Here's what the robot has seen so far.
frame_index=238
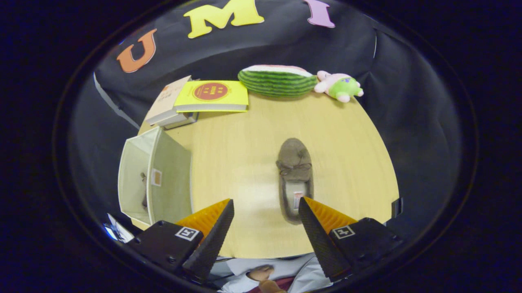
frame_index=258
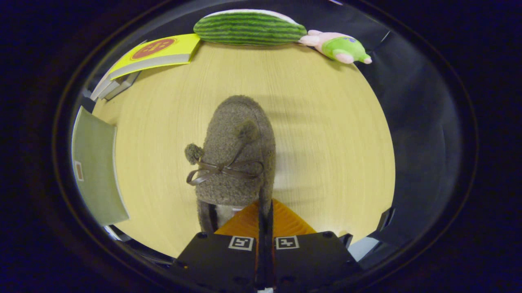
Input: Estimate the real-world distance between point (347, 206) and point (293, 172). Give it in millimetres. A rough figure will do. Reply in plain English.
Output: Roughly 135 millimetres.
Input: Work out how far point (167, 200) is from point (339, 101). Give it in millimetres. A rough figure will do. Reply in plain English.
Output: The distance is about 398 millimetres.
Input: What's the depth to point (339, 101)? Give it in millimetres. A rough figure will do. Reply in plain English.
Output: 236 millimetres, roughly.
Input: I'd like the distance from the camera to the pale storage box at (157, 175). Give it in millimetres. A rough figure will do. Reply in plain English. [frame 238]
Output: 229 millimetres, roughly.
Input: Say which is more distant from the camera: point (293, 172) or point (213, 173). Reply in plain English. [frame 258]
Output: It would be point (293, 172).
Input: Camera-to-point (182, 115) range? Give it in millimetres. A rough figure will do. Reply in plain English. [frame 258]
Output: About 193 millimetres from the camera.
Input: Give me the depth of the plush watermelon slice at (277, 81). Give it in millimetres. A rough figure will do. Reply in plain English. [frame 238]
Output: Maybe 394 millimetres.
